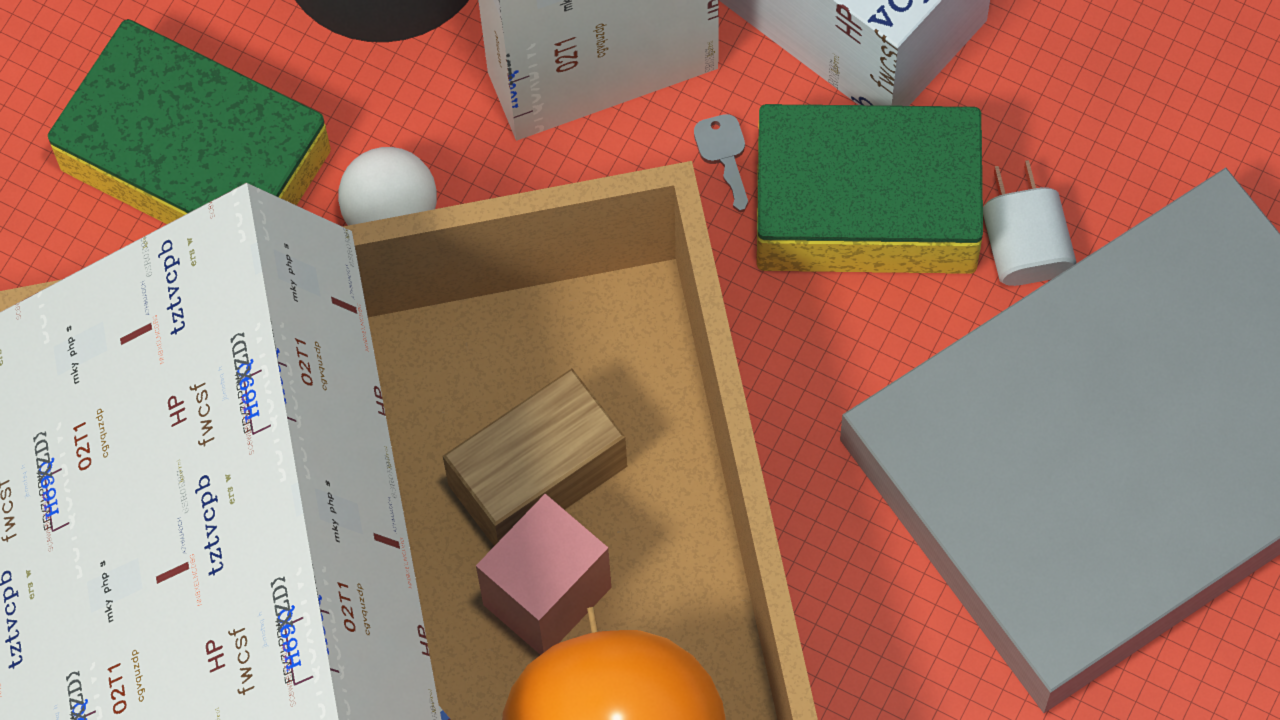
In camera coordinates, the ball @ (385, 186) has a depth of 5 ft.
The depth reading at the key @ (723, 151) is 5 ft.
